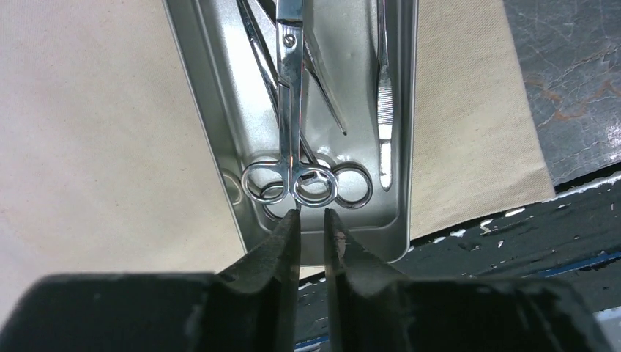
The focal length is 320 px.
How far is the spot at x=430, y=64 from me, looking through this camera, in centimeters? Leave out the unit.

14.2

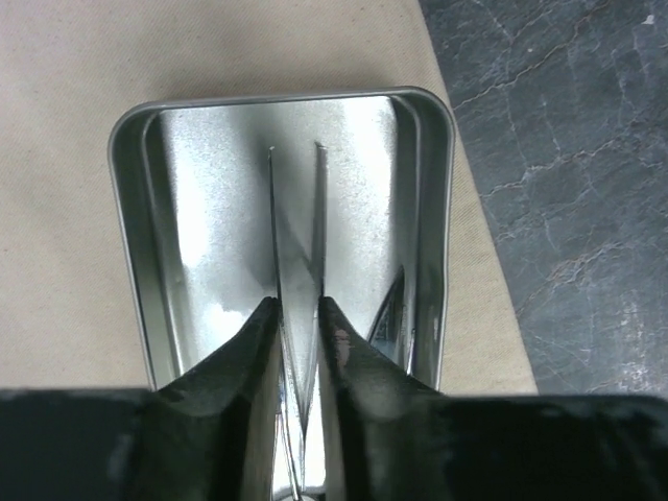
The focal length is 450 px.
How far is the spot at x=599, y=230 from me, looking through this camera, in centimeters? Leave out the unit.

16.5

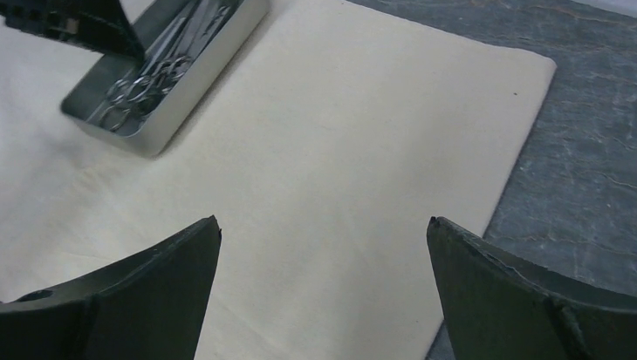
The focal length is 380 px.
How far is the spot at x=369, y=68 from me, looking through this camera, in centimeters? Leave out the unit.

32.2

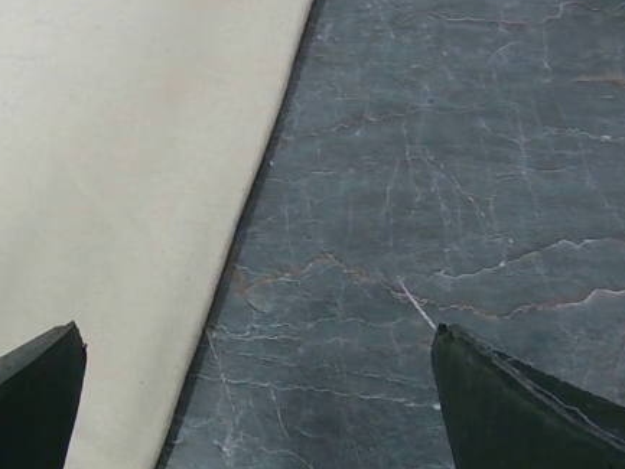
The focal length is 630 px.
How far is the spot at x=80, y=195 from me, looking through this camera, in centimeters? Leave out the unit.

27.3

